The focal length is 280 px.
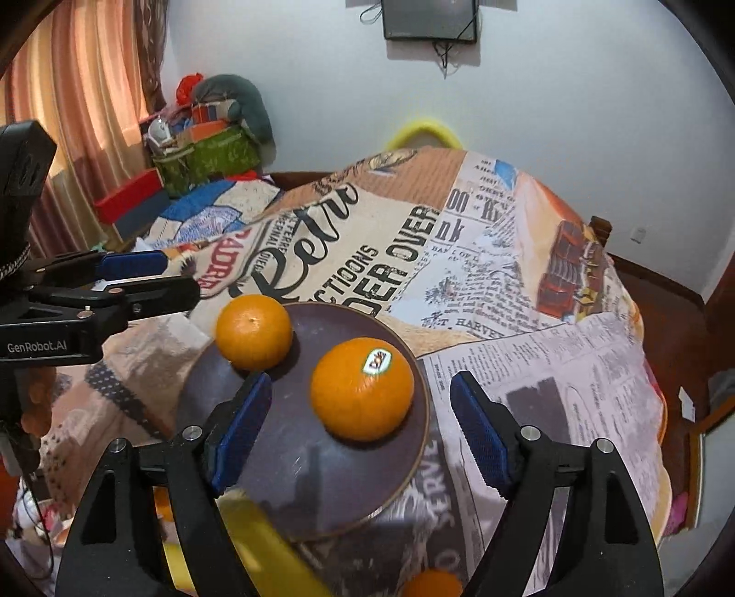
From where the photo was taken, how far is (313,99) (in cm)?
117.8

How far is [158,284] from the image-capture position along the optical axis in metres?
0.11

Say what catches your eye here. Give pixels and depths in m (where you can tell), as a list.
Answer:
- dark round plate (294,482): 0.159 m
- stickered orange (362,388): 0.156 m
- plain orange (254,332): 0.199 m
- yellow banana-like fruit (257,542)

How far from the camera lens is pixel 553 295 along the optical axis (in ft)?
0.90

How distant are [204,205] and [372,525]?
1.01 metres

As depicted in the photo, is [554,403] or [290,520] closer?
[290,520]

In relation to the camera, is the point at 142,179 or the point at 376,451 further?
the point at 142,179

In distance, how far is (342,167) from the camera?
142.9 centimetres

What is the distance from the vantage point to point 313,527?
13.1 cm

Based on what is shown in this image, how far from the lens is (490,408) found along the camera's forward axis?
8.4cm

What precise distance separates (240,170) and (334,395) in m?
1.62

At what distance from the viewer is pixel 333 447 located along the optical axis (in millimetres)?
178

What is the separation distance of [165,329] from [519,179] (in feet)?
1.99

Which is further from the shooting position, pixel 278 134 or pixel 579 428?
pixel 278 134

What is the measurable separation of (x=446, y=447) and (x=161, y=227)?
101.1 centimetres

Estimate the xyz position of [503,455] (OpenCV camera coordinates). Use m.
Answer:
(0.041, 0.043, 0.065)

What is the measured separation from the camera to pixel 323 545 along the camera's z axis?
127mm

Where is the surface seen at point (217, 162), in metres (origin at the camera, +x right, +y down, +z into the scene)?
(-0.749, -0.750, 1.233)
